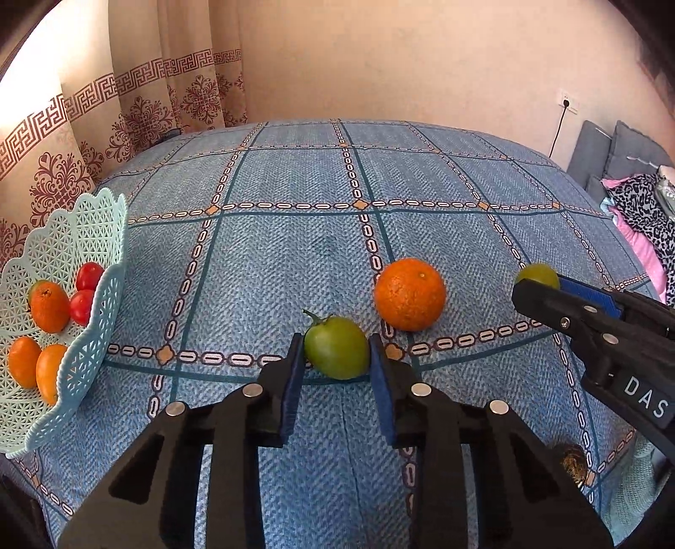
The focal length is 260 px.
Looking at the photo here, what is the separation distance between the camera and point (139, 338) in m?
0.13

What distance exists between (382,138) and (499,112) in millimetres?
1001

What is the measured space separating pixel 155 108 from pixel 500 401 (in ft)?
2.12

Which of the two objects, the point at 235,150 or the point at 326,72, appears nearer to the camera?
the point at 235,150

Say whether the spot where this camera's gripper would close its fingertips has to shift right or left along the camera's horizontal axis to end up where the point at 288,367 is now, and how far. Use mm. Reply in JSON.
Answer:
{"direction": "left", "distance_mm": 17}

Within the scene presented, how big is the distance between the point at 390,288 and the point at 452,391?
6.4 centimetres

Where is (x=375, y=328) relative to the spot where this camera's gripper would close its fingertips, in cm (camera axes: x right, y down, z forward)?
(2.3, -0.6, 1.1)

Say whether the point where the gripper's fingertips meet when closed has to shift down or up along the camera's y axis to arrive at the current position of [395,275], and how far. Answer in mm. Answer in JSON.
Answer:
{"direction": "up", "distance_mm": 36}

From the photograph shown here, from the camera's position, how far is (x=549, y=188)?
0.25 metres

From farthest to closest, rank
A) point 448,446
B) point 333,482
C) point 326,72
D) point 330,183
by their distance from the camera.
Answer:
point 326,72 > point 330,183 > point 333,482 > point 448,446

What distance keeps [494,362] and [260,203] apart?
208 millimetres

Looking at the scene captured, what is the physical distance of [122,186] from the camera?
24.5cm

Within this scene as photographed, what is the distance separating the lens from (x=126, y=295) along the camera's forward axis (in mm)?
144

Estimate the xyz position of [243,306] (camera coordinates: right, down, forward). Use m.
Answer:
(-0.053, 0.017, 0.144)

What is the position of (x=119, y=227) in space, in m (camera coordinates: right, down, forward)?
(-0.159, -0.037, 0.140)

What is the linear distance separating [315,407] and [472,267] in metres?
0.14

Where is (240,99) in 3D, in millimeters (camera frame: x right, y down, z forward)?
(-364, -685, 785)

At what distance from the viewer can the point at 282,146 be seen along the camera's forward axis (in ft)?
0.95

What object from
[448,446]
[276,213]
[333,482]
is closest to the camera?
[448,446]

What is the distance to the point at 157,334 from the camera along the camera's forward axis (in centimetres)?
12.8

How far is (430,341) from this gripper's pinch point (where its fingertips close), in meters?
0.05

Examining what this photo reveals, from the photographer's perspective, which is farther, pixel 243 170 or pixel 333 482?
pixel 243 170

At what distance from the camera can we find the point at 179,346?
0.411ft

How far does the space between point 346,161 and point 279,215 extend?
114mm

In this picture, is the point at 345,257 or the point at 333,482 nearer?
the point at 333,482

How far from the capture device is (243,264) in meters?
0.17

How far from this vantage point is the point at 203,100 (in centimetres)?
50.3
